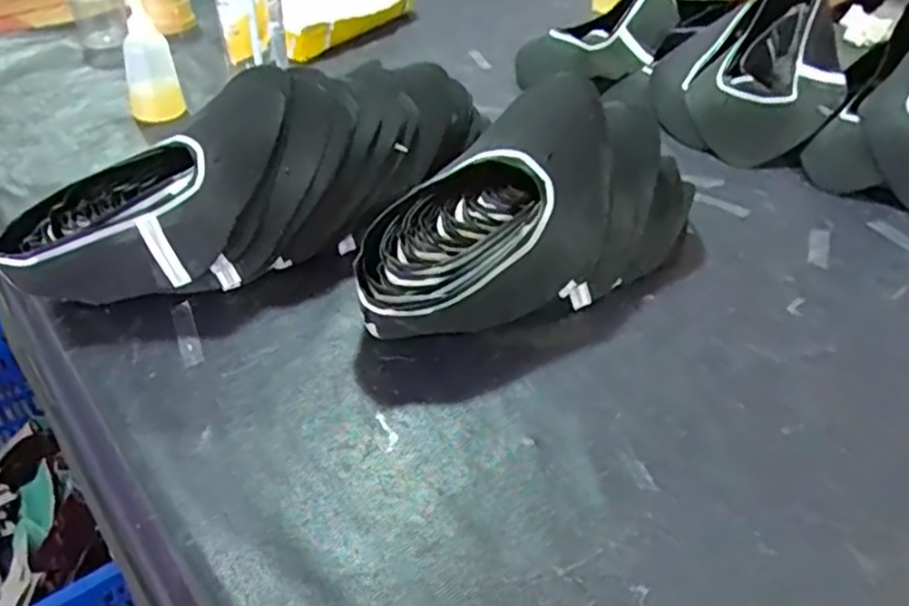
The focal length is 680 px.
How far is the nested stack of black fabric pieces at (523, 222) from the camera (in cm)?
56.2
